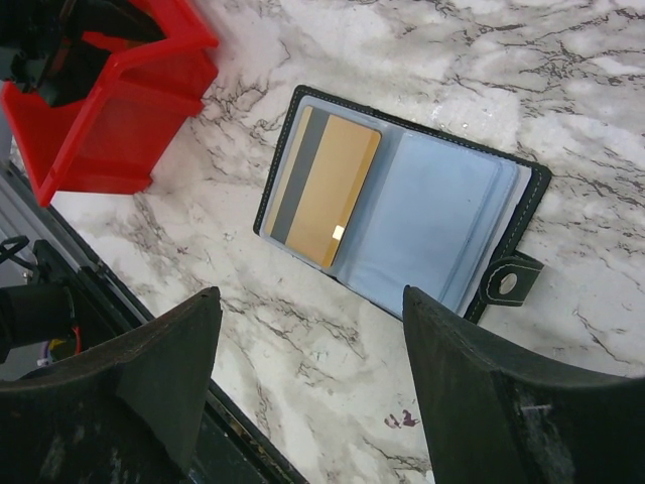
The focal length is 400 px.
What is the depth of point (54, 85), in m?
0.27
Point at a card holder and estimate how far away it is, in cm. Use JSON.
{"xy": [390, 204], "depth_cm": 21.8}
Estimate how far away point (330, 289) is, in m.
0.26
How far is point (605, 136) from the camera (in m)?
0.17
